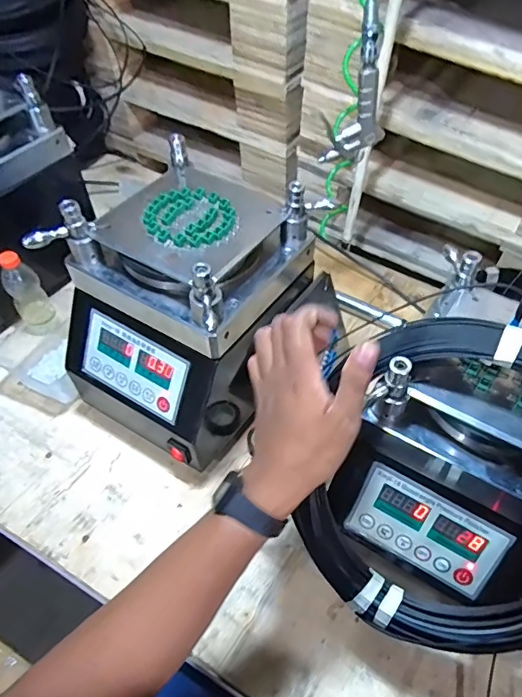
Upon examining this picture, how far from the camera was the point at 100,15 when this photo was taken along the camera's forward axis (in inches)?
45.77

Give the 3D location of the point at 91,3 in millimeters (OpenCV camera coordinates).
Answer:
(-332, -679, 1137)

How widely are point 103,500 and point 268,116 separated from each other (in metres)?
0.836

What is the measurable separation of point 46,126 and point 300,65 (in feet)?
1.545

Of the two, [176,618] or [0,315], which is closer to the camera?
[176,618]

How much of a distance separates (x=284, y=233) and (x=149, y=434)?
0.346 m

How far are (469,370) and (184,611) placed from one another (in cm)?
32.1

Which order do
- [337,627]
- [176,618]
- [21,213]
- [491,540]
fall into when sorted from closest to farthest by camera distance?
[176,618] < [491,540] < [337,627] < [21,213]

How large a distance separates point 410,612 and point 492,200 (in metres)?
0.796

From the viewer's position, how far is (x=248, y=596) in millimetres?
555

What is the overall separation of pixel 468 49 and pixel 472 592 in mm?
772

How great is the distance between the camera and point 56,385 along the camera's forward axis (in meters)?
0.715

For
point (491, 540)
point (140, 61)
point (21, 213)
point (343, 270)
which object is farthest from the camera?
point (140, 61)

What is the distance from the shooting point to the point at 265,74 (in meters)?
1.026

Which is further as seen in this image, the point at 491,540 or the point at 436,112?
the point at 436,112

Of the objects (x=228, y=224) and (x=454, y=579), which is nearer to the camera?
(x=454, y=579)

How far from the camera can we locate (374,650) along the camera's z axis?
1.658 feet

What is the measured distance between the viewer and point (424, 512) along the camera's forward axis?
1.482 ft

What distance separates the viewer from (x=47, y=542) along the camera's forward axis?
613 millimetres

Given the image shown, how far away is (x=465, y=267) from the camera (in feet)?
1.654

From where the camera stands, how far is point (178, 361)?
1.900ft

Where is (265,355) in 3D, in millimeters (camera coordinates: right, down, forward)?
(5, 9, 393)

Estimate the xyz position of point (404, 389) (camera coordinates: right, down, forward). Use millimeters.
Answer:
(130, 38, 419)
